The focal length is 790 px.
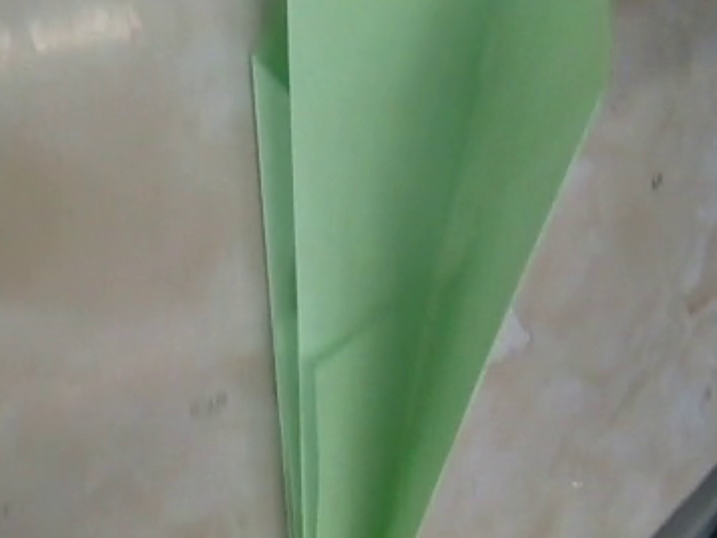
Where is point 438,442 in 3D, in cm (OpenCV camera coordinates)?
(1.7, 3.7, 16.8)

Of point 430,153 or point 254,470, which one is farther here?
point 430,153

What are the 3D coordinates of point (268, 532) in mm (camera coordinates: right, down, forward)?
(-16, 47, 136)

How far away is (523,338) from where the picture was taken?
0.186 m

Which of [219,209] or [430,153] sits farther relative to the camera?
[430,153]

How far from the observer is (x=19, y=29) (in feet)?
0.309

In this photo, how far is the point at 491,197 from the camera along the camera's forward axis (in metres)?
0.167

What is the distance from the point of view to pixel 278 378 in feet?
0.436

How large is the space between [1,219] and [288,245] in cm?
4.9

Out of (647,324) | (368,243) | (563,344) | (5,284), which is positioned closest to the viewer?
(5,284)

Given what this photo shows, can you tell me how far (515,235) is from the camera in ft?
0.573

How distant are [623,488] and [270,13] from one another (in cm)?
17.9

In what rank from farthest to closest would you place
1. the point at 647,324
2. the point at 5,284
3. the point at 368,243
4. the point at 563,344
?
the point at 647,324
the point at 563,344
the point at 368,243
the point at 5,284

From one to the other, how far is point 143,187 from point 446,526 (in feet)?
0.353

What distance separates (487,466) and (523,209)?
5.9 cm

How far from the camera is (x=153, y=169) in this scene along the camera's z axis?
0.111 meters

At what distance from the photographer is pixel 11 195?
0.314ft

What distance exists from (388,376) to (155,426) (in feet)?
0.170

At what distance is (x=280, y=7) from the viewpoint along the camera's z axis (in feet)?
0.403

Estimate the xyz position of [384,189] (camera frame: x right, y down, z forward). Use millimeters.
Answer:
(4, -14, 145)

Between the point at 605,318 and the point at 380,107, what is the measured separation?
101 millimetres

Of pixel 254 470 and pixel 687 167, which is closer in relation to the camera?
pixel 254 470

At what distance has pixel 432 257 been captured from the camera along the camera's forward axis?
158 millimetres
